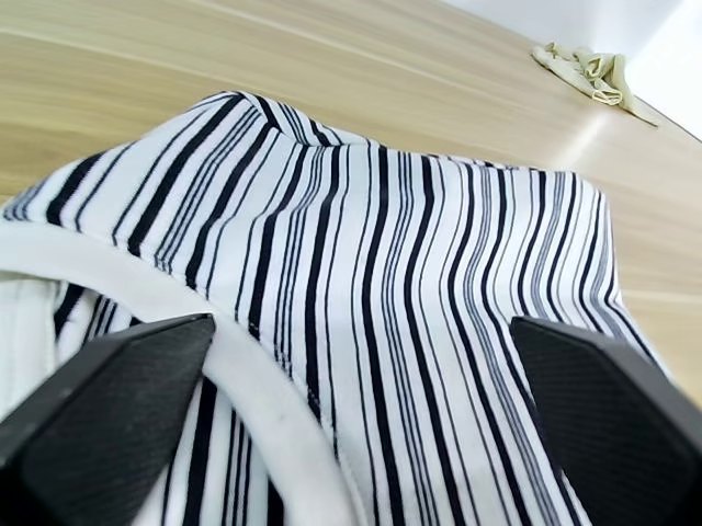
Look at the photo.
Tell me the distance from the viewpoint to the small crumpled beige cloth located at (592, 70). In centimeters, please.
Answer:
54
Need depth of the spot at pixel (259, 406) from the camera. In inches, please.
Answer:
4
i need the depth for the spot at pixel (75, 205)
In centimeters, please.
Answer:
12
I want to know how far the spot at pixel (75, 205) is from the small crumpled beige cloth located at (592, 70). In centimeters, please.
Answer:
72
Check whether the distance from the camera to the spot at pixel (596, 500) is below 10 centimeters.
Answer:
Yes.
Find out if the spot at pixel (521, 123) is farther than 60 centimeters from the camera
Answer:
No.
